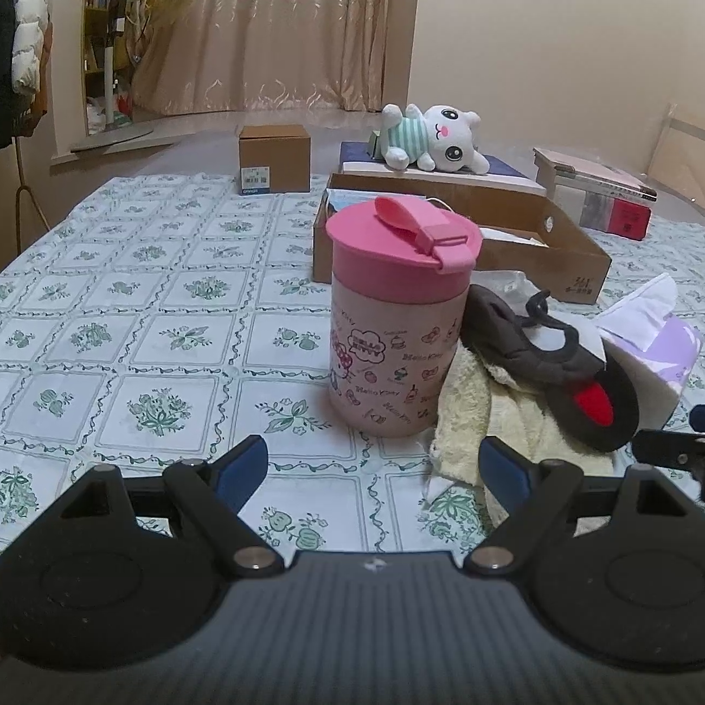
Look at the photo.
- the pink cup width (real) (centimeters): 8
